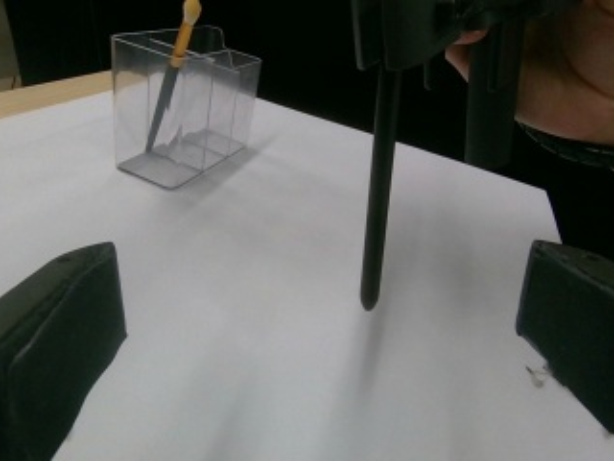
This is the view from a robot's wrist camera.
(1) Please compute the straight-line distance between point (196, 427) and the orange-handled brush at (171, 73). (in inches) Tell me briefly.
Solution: I'd say 8.6 in.
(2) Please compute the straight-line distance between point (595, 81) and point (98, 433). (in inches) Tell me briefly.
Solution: I'd say 11.1 in.
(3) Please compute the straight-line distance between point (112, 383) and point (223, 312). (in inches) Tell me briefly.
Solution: I'd say 2.7 in.
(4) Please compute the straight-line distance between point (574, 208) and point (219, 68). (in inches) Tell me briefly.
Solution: I'd say 28.9 in.
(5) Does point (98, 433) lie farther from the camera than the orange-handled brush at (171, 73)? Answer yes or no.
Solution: No.
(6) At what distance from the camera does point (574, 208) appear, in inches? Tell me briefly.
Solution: Somewhere near 31.0 in.
